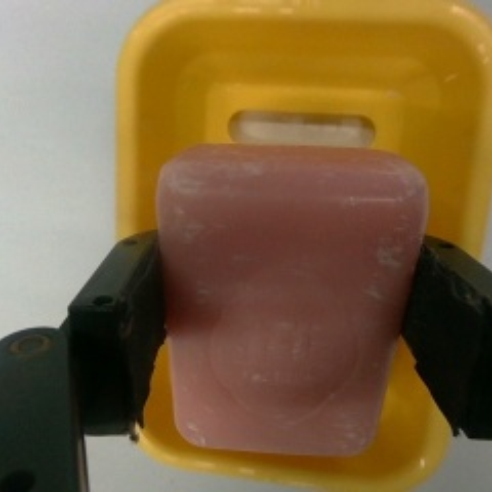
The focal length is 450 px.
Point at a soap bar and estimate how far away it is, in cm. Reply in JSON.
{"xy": [290, 220], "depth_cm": 7.6}
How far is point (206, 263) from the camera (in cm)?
8.1
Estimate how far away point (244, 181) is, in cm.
7.6
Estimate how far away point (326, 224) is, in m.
0.076
